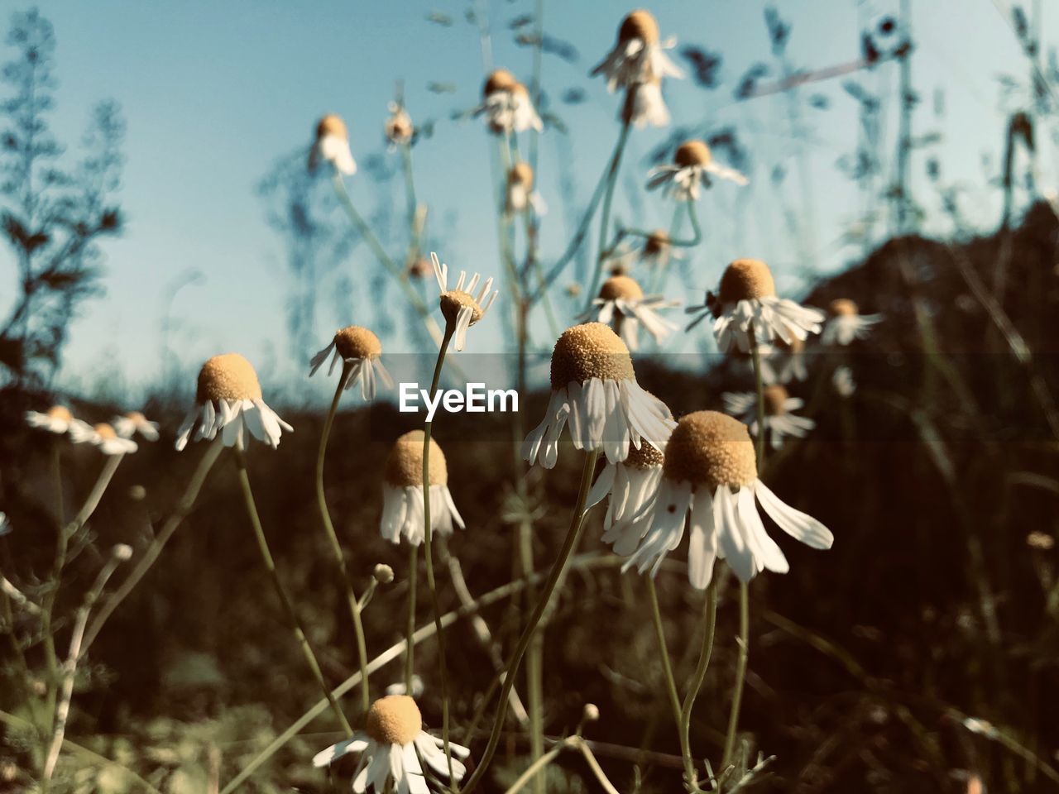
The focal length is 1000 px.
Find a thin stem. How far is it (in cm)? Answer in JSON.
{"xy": [337, 547], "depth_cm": 10.2}
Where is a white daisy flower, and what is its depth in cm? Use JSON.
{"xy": [716, 504], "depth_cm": 9.7}
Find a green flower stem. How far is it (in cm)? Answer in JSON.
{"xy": [430, 554], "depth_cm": 9.9}
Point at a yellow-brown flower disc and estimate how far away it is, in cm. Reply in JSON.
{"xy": [711, 451], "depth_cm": 9.7}
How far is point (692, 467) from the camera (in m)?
0.098
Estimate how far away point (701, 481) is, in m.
0.098
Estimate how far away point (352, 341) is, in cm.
12.3
